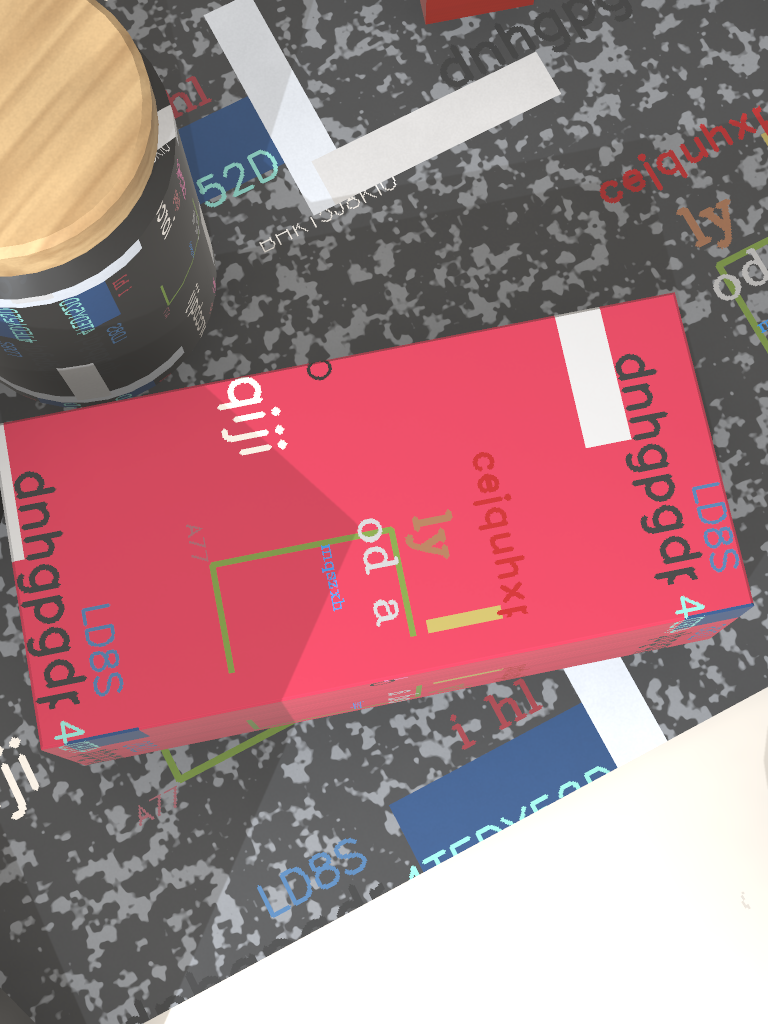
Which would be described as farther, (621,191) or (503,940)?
(621,191)

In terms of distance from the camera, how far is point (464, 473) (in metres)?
0.421

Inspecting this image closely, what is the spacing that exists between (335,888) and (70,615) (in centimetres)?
11.3

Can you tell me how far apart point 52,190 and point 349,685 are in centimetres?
14.0

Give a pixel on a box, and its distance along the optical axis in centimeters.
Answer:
(367, 530), 41.8 centimeters

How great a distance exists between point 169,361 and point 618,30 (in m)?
0.178

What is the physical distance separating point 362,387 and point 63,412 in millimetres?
78

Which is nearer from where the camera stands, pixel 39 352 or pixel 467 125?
pixel 39 352

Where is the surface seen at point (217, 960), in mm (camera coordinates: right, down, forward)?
(-46, 125, 455)

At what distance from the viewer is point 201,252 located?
45.6cm

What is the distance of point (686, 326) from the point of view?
19.44 inches

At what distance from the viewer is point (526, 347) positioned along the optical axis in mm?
428

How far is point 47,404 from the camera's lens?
49.0 cm

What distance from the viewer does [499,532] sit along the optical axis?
417 mm

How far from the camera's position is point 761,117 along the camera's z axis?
508 millimetres

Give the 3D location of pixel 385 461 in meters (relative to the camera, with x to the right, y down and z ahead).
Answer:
(0.000, -0.013, 0.421)

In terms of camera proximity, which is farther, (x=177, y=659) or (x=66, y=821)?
(x=66, y=821)

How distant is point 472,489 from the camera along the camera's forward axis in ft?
1.377
